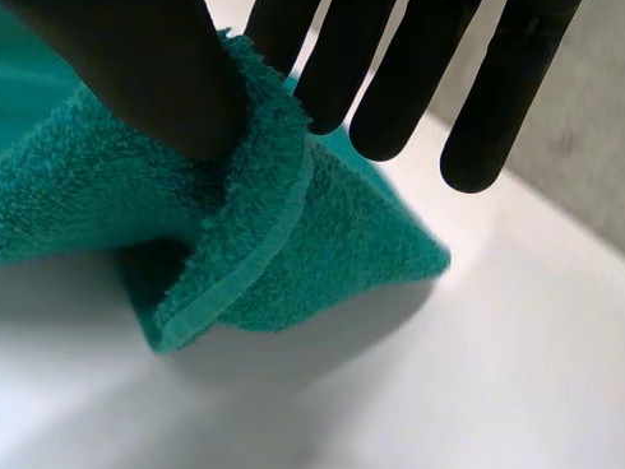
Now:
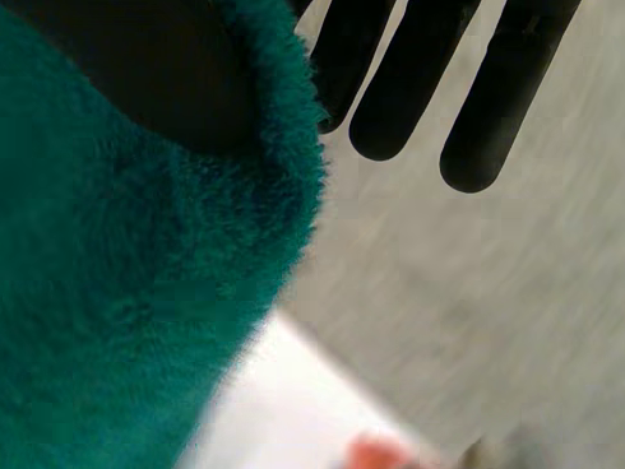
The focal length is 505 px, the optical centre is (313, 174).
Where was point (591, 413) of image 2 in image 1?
out of view
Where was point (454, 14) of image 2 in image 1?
on the gripper
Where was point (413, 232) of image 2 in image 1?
out of view
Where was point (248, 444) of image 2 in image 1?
[554, 309]
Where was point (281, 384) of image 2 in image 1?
[567, 260]
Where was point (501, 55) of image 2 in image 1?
on the gripper
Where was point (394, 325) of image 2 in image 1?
out of view
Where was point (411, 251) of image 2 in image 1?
out of view
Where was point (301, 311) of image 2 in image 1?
[568, 193]
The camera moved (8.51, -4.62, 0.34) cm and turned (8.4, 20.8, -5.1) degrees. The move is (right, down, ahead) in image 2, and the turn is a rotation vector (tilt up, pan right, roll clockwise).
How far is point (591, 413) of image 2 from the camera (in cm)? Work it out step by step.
Match in image 1: out of view, so can't triangulate
Estimated depth ≈ 60.1 cm
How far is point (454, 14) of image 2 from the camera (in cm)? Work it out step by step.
Match in image 1: it moves with the camera, so can't triangulate
Estimated depth ≈ 12.6 cm
